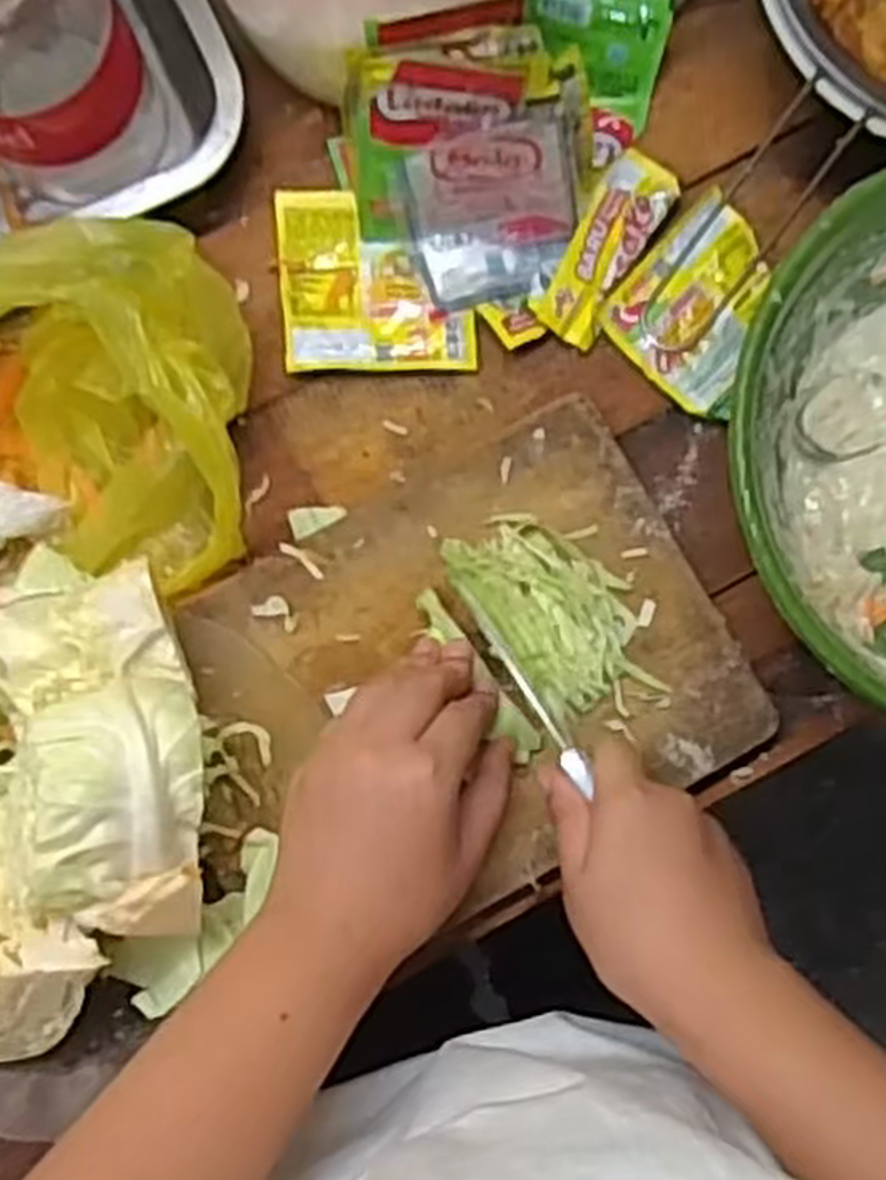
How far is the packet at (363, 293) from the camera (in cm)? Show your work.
Edges: (280, 312), (472, 314)
Real size ~ 8.7 cm
Size in pixels = sqrt((472 - 280)**2 + (314 - 312)**2) = 192 px
Focal length ~ 1170 px
Depth = focal length * real size / size in pixels = 1170 * 8.7 / 192 = 53.0 cm
